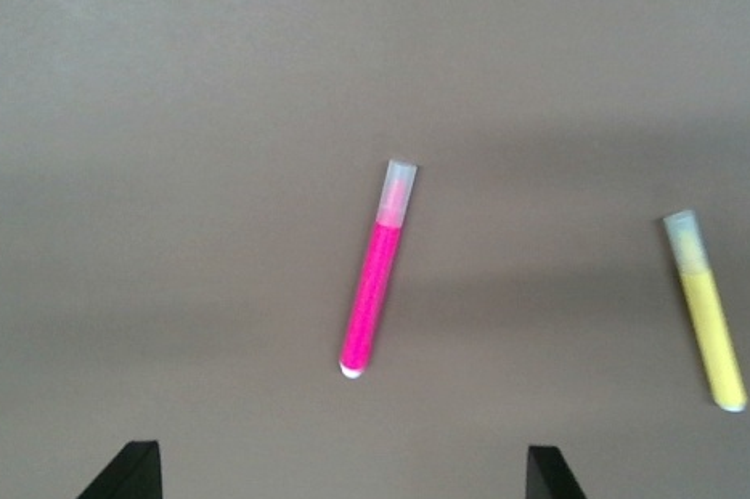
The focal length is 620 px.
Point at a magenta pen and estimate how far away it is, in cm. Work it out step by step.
Position in the image: (384, 238)
Opposite edges: (349, 378), (403, 163)
Span in pixels = sqrt((403 - 349)^2 + (378 - 163)^2) = 222 px
True span: about 13.5 cm
Depth = focal length * true span / span in pixels = 620 * 13.5 / 222 = 37.7 cm
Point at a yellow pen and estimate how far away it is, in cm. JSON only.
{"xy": [681, 223], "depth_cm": 34.8}
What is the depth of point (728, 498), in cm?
40.3
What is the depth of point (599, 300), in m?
0.367
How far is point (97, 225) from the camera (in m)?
0.358
